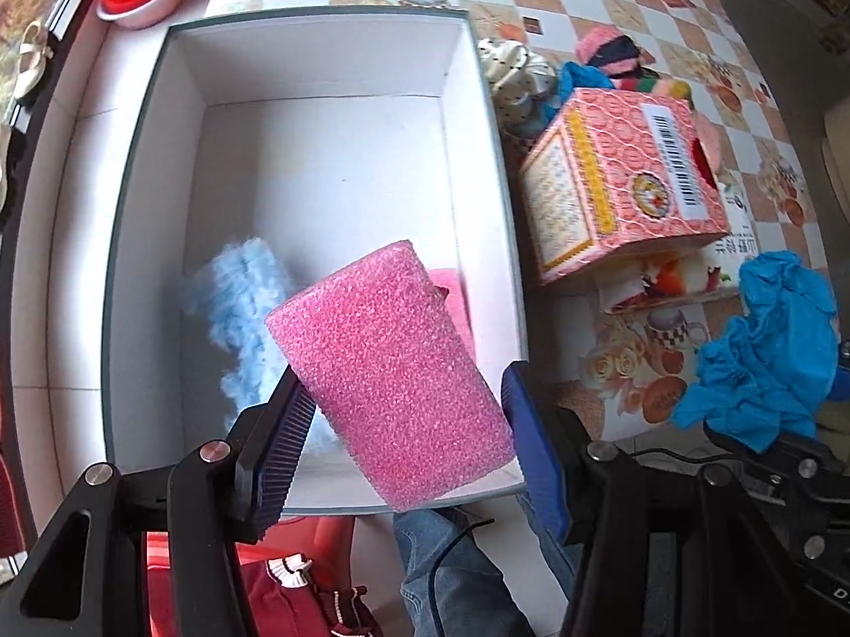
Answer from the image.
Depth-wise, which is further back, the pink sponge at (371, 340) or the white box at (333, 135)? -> the white box
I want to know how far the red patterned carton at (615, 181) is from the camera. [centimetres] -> 15.6 centimetres
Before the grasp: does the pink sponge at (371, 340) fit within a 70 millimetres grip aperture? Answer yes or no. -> yes
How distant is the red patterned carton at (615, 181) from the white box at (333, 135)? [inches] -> 8.5 inches
